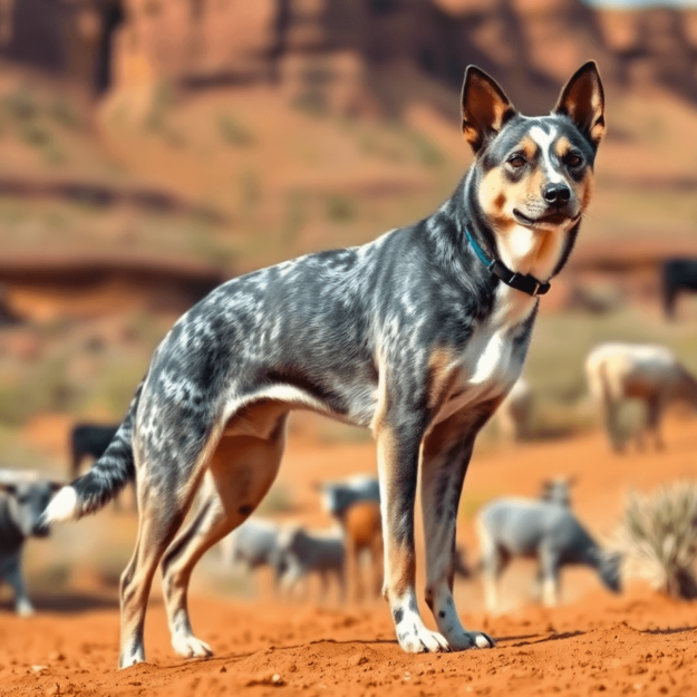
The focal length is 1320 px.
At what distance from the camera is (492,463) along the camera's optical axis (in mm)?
21169

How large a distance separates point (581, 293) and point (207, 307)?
35731 mm

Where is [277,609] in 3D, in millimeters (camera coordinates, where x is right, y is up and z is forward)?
(-674, -2463, 12467)

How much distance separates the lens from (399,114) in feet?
215

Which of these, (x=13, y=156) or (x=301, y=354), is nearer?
(x=301, y=354)

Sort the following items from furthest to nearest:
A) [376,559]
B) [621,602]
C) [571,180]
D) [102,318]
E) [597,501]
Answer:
[102,318] > [597,501] > [376,559] > [621,602] > [571,180]

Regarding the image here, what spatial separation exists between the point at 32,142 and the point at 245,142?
9938 millimetres

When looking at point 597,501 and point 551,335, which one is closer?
point 597,501

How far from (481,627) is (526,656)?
9.26 feet

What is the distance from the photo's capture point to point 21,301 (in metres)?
48.4

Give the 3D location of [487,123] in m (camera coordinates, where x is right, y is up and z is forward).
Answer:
(0.68, 1.10, 6.39)

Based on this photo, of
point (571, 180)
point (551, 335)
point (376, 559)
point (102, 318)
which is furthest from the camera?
point (102, 318)

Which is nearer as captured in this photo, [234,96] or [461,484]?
[461,484]

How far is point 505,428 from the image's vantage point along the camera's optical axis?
76.5 feet

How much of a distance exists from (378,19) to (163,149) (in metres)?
14.4

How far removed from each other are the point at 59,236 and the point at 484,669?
47.0 m

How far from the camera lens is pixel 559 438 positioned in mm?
24218

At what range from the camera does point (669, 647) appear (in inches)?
219

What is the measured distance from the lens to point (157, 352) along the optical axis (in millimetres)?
7139

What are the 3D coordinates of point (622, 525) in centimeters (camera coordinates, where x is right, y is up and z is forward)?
(237, -153, 1141)

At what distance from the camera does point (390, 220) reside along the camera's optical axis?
58318 millimetres

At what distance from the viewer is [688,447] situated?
20.8m

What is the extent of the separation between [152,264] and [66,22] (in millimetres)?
20474
